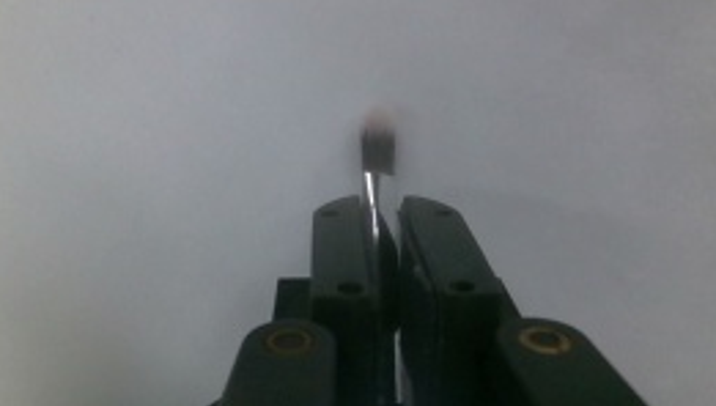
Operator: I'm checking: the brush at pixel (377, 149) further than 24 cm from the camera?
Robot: nope
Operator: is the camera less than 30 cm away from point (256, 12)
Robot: yep
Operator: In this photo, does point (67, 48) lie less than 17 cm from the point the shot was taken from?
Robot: yep
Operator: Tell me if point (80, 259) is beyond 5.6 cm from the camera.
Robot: yep
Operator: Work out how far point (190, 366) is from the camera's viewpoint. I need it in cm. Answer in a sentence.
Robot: Point (190, 366) appears at a camera distance of 11 cm.
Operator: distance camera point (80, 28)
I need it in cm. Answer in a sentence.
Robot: The range from the camera to point (80, 28) is 12 cm.
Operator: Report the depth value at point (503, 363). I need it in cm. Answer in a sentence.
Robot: Relative to the camera, point (503, 363) sits at a depth of 7 cm.
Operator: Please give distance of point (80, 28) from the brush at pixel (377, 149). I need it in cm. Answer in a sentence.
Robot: The direct distance between point (80, 28) and the brush at pixel (377, 149) works out to 7 cm.
